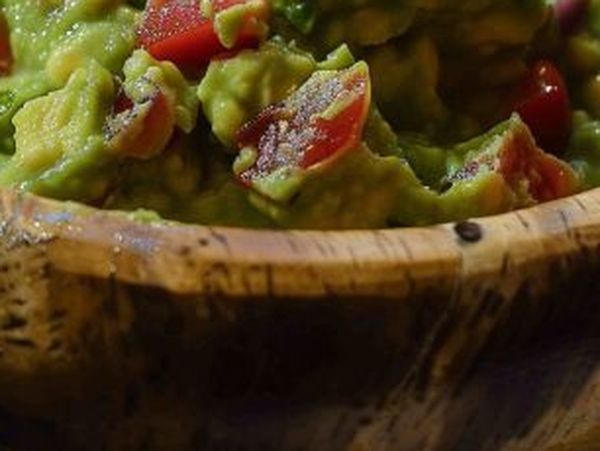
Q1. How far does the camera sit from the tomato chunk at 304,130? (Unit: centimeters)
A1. The depth of the tomato chunk at 304,130 is 29.8 cm.

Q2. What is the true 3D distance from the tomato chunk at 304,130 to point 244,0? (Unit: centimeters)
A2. The vector from the tomato chunk at 304,130 to point 244,0 has a length of 2.3 cm.

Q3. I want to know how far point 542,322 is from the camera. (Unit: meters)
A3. From where the picture was taken, point 542,322 is about 0.284 m away.

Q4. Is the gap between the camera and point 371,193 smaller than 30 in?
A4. Yes.

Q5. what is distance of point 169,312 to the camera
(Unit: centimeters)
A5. In this image, the depth of point 169,312 is roughly 27.5 cm.

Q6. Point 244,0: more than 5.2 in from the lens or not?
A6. Yes.

